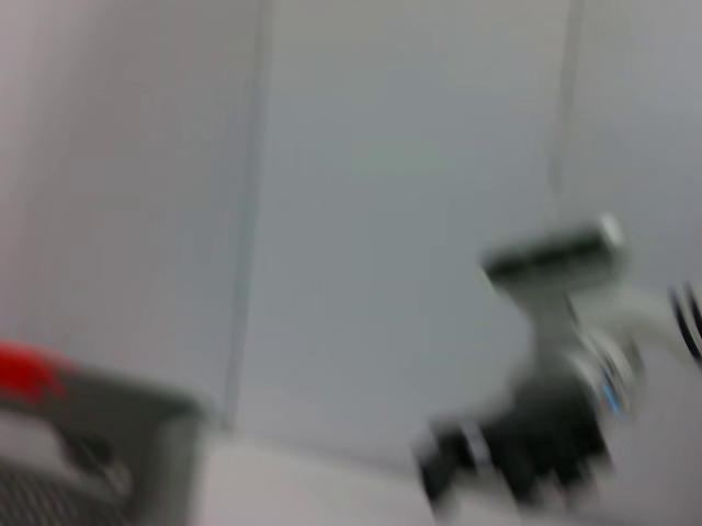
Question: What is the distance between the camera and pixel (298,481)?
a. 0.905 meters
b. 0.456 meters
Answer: a.

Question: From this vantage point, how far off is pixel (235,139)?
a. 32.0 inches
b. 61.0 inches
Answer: a.

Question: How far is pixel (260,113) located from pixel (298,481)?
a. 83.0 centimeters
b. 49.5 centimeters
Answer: b.

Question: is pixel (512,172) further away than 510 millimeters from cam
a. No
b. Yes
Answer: b.

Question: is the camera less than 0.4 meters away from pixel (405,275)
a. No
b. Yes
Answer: a.

